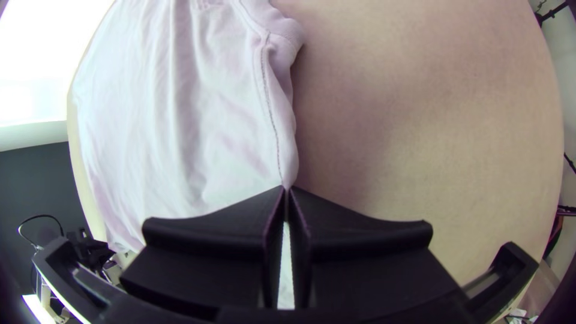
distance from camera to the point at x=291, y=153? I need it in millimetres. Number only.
113
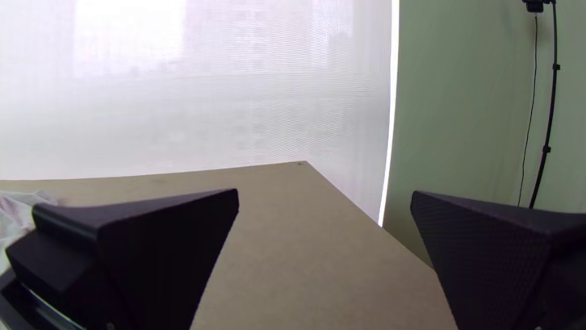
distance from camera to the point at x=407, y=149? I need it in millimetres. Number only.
767
